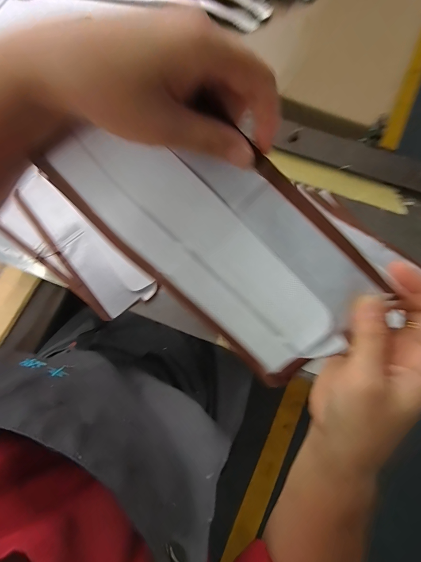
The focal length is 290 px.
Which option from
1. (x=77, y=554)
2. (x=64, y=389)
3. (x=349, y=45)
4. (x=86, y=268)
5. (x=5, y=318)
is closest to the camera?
(x=77, y=554)

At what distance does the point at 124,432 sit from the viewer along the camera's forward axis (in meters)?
0.22

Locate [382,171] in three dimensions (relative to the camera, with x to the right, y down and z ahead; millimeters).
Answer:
(224, -143, 372)

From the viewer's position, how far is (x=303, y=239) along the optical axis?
17.6cm

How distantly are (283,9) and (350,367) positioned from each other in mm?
824

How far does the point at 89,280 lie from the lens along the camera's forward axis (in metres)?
0.36

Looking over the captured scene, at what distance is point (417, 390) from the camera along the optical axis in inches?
6.30

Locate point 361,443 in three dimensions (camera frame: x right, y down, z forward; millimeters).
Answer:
(89, 96, 169)

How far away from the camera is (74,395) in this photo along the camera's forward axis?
0.22 meters

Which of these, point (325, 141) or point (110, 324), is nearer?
point (325, 141)

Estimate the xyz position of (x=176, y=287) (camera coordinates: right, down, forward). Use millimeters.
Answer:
(-24, 5, 197)

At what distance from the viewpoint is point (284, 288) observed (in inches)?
7.42

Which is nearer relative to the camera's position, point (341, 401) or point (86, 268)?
point (341, 401)

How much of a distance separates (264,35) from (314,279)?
27.84 inches

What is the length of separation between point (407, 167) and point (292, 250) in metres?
0.30

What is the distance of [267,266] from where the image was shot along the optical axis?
0.18 m

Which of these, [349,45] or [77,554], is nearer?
[77,554]

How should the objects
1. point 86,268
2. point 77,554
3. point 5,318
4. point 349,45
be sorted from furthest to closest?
point 349,45, point 5,318, point 86,268, point 77,554

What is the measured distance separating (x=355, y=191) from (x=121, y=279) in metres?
0.33

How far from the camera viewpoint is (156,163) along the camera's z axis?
6.49 inches

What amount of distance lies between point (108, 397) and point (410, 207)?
0.42m

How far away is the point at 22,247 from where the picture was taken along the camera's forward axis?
14.77 inches

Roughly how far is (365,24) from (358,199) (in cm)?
54.0
